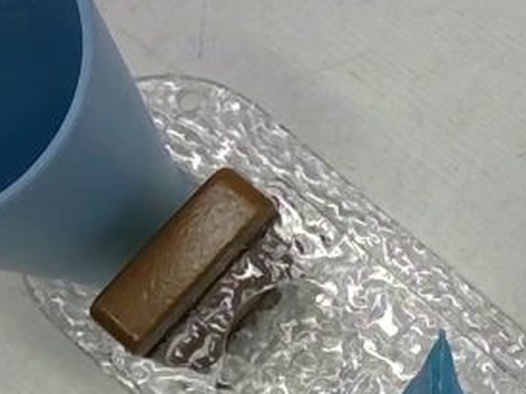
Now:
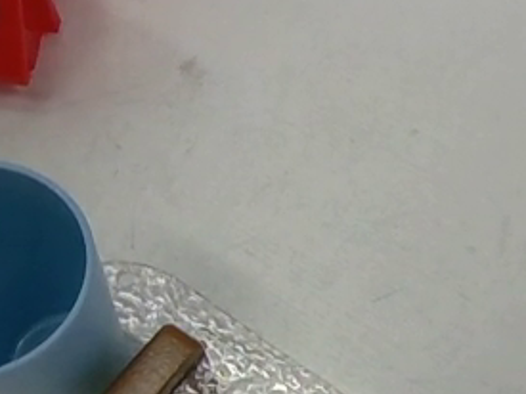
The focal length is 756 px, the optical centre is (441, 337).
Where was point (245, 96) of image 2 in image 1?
out of view
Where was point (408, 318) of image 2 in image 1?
out of view
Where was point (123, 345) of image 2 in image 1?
[177, 190]
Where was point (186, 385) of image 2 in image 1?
[248, 260]
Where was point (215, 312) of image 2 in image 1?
[303, 155]
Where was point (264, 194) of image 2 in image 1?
out of view
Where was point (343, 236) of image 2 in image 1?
[485, 58]
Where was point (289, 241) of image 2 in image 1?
[410, 62]
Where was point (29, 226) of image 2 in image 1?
[27, 2]
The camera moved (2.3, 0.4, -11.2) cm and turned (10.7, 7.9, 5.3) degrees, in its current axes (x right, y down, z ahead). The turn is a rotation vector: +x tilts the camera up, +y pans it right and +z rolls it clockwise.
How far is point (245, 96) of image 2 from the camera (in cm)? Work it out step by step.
Match in image 1: out of view, so can't triangulate
Depth by eye ~ 45.7 cm
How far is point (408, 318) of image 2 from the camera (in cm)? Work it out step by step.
Match in image 1: out of view, so can't triangulate
Depth by eye ~ 43.0 cm
